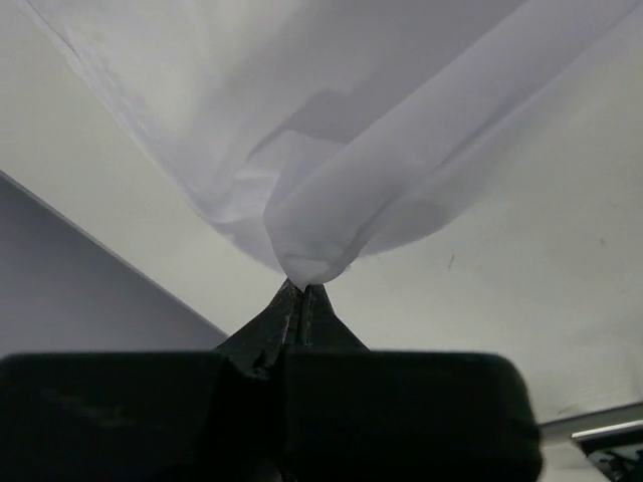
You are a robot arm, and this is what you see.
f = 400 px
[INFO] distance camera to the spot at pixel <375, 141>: 6.8 inches
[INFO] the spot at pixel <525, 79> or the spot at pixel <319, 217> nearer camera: the spot at pixel <525, 79>
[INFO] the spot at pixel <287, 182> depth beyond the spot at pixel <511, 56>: 1.8 inches
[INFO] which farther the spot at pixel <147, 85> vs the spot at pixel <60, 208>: the spot at pixel <60, 208>
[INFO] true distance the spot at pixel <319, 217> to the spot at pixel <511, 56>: 4.1 inches
